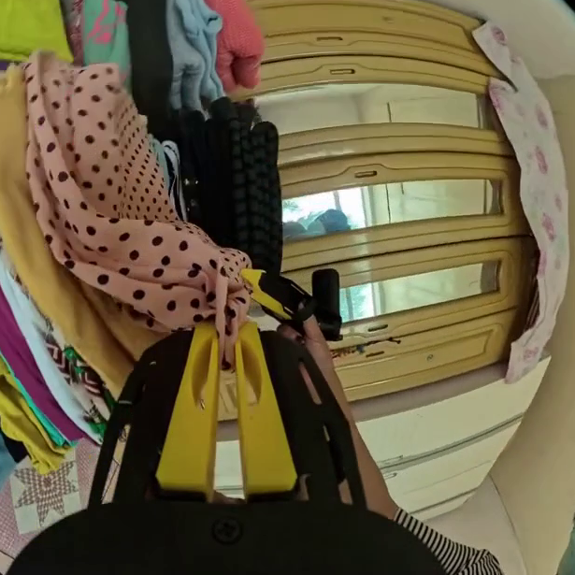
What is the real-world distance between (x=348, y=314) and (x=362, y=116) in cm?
73.6

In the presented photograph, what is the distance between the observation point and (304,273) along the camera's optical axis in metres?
0.984

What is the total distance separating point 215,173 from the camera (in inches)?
17.77

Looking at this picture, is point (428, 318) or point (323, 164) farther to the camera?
point (428, 318)

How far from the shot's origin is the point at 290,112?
0.807 m

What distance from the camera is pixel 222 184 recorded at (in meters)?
0.458

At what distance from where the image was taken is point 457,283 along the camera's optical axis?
106.5cm

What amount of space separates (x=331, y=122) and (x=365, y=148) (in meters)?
0.142

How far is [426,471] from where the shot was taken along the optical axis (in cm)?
141.1

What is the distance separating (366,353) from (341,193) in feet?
2.095

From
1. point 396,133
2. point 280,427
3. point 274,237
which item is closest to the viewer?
point 280,427

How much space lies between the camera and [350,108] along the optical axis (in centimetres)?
82.4

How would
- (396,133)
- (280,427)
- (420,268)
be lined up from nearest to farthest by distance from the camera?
(280,427) → (396,133) → (420,268)

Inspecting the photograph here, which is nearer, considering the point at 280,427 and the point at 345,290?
the point at 280,427

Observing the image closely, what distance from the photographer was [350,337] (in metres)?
1.061

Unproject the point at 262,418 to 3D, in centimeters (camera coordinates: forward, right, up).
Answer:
(7.3, -0.7, -4.0)

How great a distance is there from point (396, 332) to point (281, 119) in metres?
0.910

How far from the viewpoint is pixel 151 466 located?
51 mm

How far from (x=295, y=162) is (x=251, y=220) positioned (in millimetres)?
496

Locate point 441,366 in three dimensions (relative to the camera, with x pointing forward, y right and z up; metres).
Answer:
(1.135, 0.758, -0.340)

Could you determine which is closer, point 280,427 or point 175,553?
point 175,553

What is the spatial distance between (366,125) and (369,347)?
0.843m

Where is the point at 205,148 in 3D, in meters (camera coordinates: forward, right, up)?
(0.442, -0.138, 0.264)
